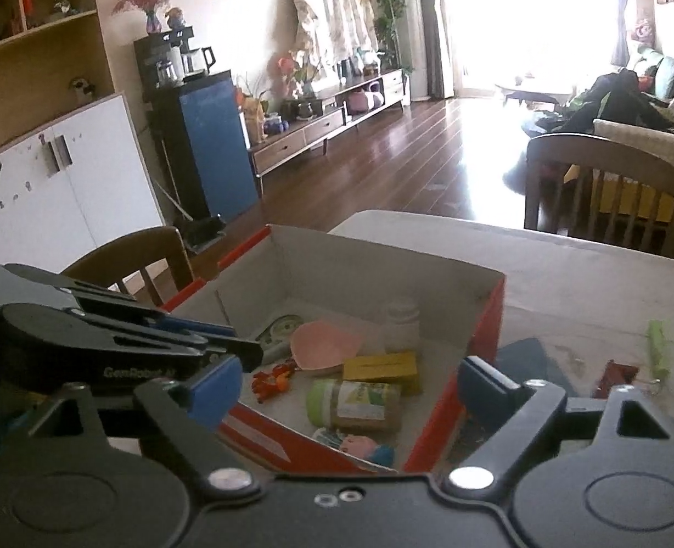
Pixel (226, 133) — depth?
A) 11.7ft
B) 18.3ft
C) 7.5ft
C
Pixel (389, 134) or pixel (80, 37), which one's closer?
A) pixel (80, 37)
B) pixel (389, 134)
A
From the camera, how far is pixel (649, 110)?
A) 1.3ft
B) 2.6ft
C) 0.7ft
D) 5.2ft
D
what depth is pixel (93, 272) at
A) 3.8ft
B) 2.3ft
B
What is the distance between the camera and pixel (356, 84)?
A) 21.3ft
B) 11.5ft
B
